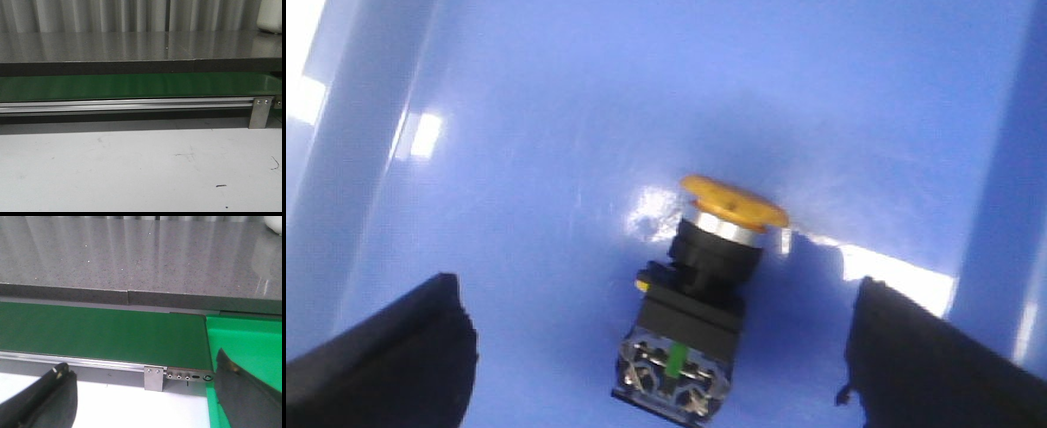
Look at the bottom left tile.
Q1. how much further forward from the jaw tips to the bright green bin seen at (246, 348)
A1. Approx. 13.4 in

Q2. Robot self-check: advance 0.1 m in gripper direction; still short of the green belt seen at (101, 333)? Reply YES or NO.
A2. YES

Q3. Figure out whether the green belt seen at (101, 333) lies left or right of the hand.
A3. Left

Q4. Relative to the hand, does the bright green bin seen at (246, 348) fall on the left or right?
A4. Right

